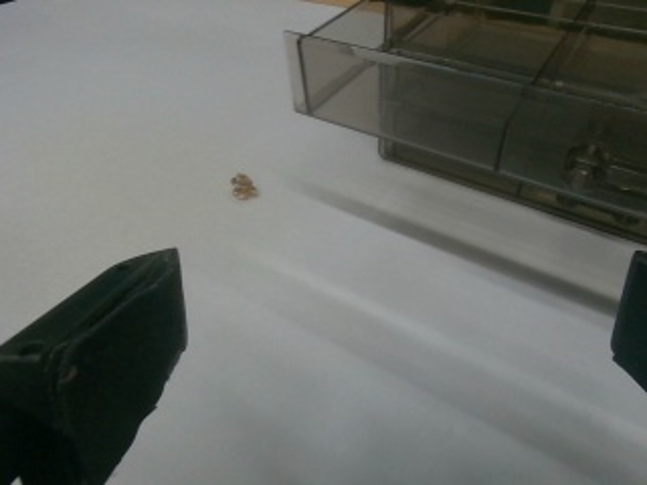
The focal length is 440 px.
How far is the box seen at (573, 112) from where the picture was taken? I need it in centimetres. Number only.
10.8

How far away from the viewer does the spot at pixel (225, 53) sit? I need it in centimetres. Number only.
39.2

What distance is the spot at pixel (215, 249) from the camera at? I need it in centimetres. Number only.
21.6

Depth of the spot at pixel (146, 39) from the viewer? I need it in centimetres. Number only.
42.5

Under 13 cm from the camera, the spot at pixel (225, 134)? Return a boolean.
False

Depth reading at the spot at pixel (235, 451)? I need it in centimetres. Number only.
14.8

